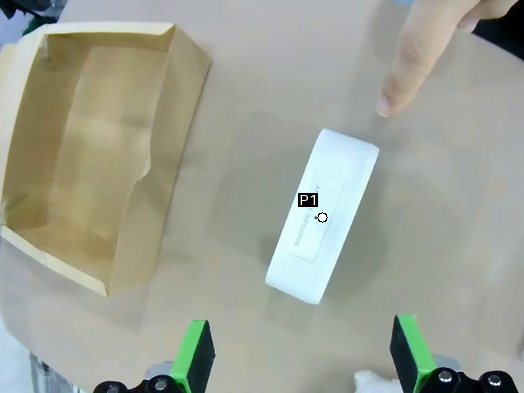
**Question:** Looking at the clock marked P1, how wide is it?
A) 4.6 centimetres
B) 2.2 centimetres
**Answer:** A) 4.6 centimetres

